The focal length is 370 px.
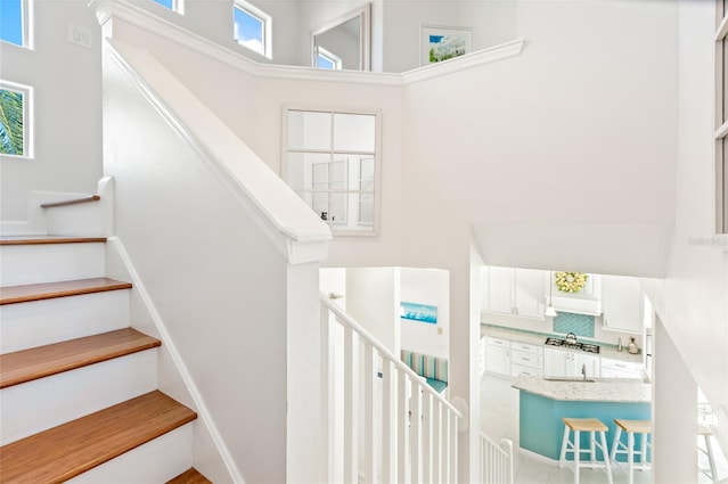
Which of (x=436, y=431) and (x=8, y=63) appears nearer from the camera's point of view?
(x=436, y=431)

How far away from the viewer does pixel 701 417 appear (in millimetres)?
2342

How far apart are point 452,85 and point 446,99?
0.10m

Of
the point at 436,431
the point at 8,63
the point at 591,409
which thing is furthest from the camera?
the point at 591,409

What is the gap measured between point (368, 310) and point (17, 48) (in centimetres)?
427

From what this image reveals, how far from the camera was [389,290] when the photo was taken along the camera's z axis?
502 cm

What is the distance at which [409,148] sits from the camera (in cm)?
292

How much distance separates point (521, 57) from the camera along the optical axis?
237cm

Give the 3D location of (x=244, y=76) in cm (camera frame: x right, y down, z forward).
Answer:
(-87, -120, 270)

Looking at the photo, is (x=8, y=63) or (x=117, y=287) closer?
(x=117, y=287)

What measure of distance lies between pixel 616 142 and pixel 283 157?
220 cm

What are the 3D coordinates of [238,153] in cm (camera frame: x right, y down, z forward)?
(-38, -27, 113)

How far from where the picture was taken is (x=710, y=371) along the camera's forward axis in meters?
1.12

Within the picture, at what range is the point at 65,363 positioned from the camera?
1.06 metres

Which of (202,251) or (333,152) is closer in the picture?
(202,251)

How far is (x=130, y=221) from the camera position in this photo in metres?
1.48

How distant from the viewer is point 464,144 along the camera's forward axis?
2652mm

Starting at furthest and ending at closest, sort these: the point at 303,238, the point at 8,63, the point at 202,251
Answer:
the point at 8,63
the point at 202,251
the point at 303,238

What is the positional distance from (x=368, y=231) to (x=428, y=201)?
0.53 metres

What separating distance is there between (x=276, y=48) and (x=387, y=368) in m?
3.93

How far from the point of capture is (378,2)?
12.1ft

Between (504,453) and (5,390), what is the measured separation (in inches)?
147

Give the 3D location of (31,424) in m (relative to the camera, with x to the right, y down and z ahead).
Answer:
(-0.90, 0.50, 1.01)
